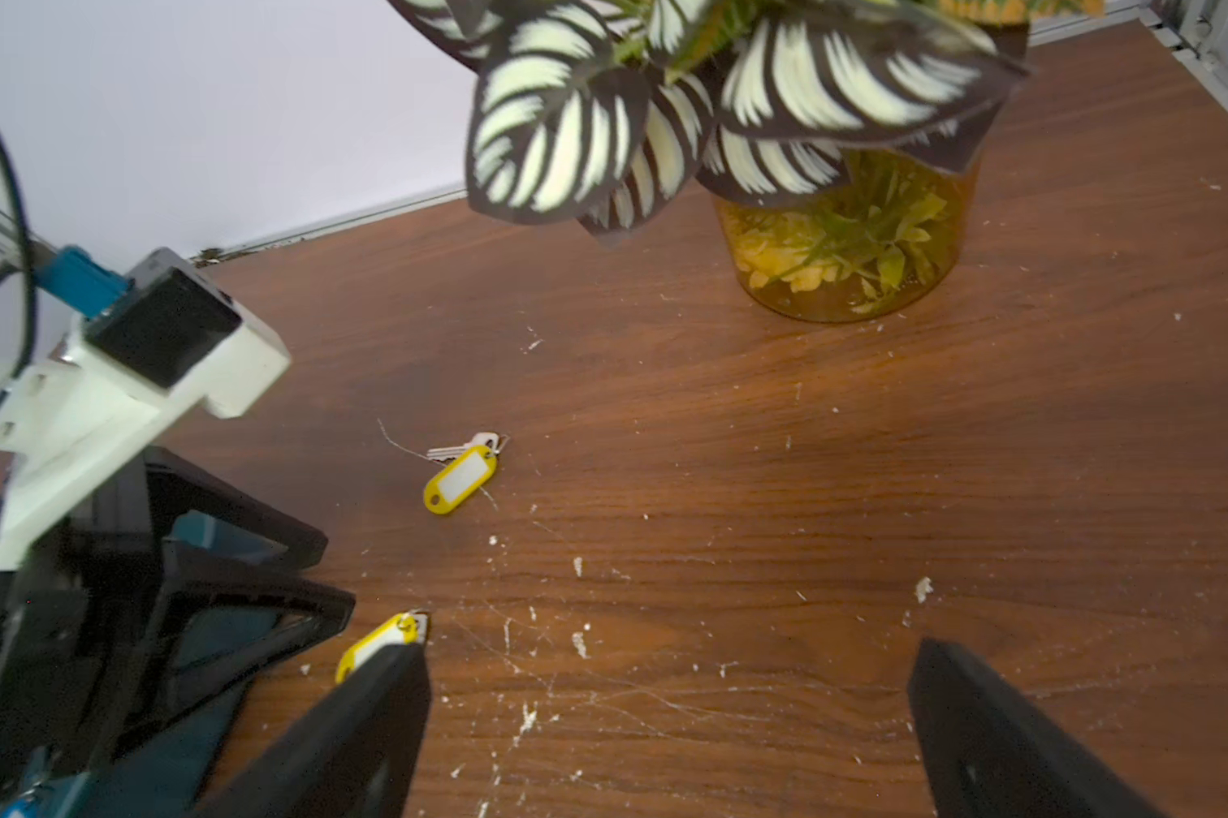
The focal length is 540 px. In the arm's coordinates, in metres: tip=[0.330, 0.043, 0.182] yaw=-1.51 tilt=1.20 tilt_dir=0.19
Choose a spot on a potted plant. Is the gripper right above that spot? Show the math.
Potted plant: pixel (771, 36)
Going straight down, the gripper lands at: (795, 788)
Offset right in the image ≈ 0.038 m (measured parallel to the ground, though from here the point appears left of the landing spot)
Offset up in the image ≈ 0.107 m
Image right, in the arm's axes = (cos(yaw), sin(yaw)) = (cos(-1.51), sin(-1.51)) = (0.061, -0.998)
Image up, in the arm's axes = (-sin(yaw), cos(yaw)) = (0.998, 0.061)
Move = offset right × image right + offset up × image up = 0.038 × (0.061, -0.998) + 0.107 × (0.998, 0.061) = (0.109, -0.031) m
Goal = tip + move = (0.330, 0.043) + (0.109, -0.031) = (0.439, 0.012) m
Distance to move = √(0.109² + (-0.031)²) = 0.113 m
Lined up (within 0.02 m)? 0.113 ≥ 0.02, so no
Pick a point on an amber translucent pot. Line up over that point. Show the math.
Amber translucent pot: pixel (836, 259)
Going straight down, the gripper lands at: (795, 788)
Offset right in the image ≈ 0.062 m
Offset up in the image ≈ 0.207 m
Image right, in the arm's axes = (cos(yaw), sin(yaw)) = (cos(-1.51), sin(-1.51)) = (0.061, -0.998)
Image up, in the arm's axes = (-sin(yaw), cos(yaw)) = (0.998, 0.061)
Move = offset right × image right + offset up × image up = 0.062 × (0.061, -0.998) + 0.207 × (0.998, 0.061) = (0.210, -0.049) m
Goal = tip + move = (0.330, 0.043) + (0.210, -0.049) = (0.540, -0.006) m
Distance to move = √(0.210² + (-0.049)²) = 0.216 m
Lined up already (within 0.02 m)? 0.216 ≥ 0.02, so no
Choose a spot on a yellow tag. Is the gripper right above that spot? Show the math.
Yellow tag: pixel (456, 482)
Going straight down, the gripper lands at: (795, 788)
Offset right in the image ≈ -0.182 m
Offset up in the image ≈ 0.146 m
Image right, in the arm's axes = (cos(yaw), sin(yaw)) = (cos(-1.51), sin(-1.51)) = (0.061, -0.998)
Image up, in the arm's axes = (-sin(yaw), cos(yaw)) = (0.998, 0.061)
Move = offset right × image right + offset up × image up = -0.182 × (0.061, -0.998) + 0.146 × (0.998, 0.061) = (0.135, 0.191) m
Goal = tip + move = (0.330, 0.043) + (0.135, 0.191) = (0.465, 0.234) m
Distance to move = √(0.135² + 0.191²) = 0.234 m
Lined up (within 0.02 m)? 0.234 ≥ 0.02, so no
